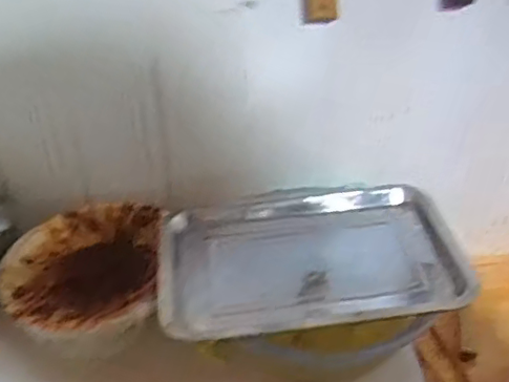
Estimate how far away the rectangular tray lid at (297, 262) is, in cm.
65.7
